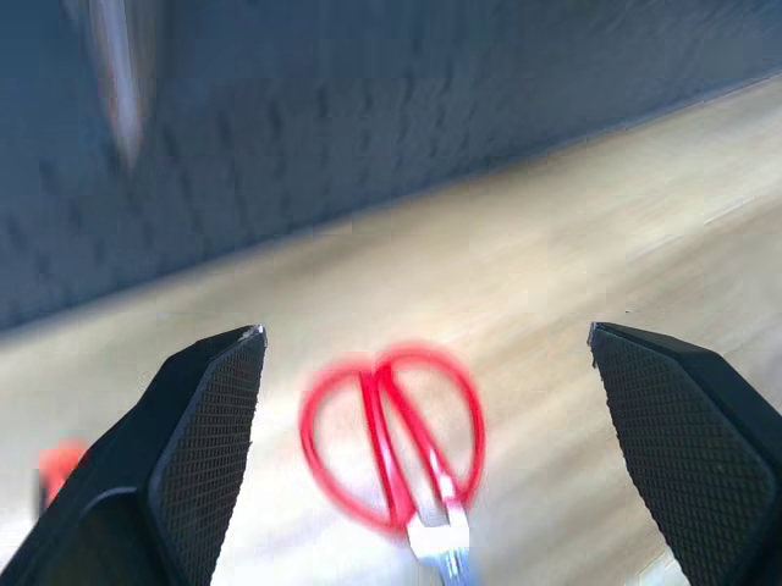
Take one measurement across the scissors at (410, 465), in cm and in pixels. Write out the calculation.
Physical size ~ 8.1 cm
Opposite edges: (308, 465), (483, 465)
Size in the image = 483 - 308 = 175 px
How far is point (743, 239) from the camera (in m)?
0.316
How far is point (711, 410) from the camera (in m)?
0.068
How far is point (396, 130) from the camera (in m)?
0.261
